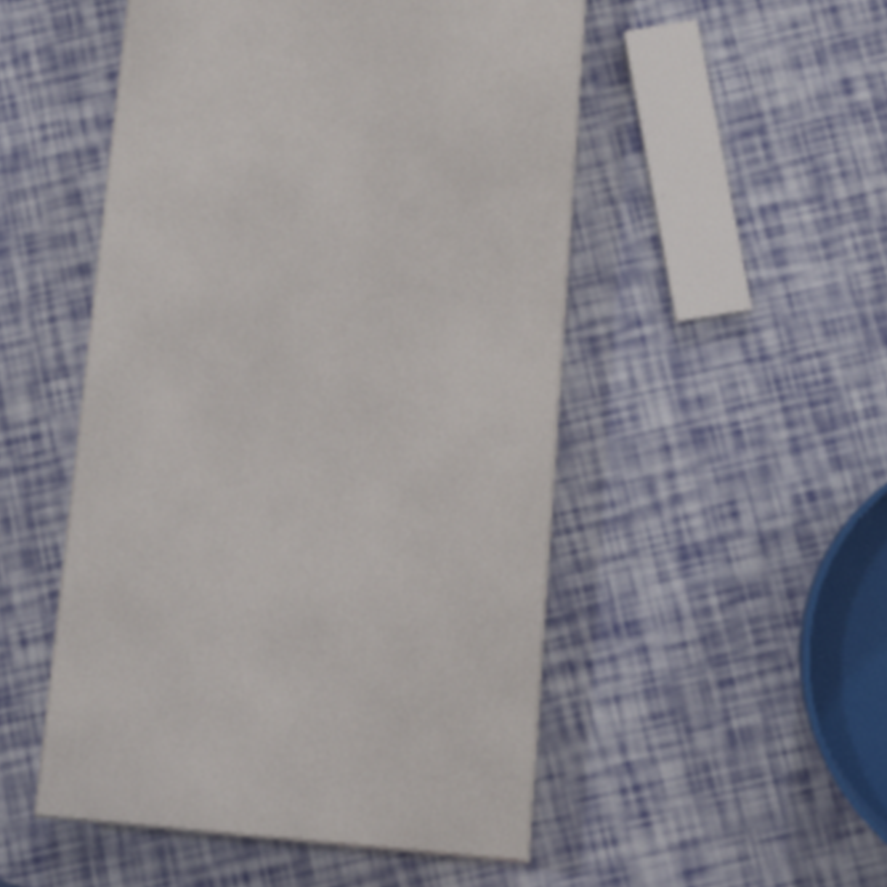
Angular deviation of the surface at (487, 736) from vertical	90 deg
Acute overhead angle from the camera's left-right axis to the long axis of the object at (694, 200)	81 deg
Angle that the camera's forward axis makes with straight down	5 deg
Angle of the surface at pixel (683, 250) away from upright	90 deg
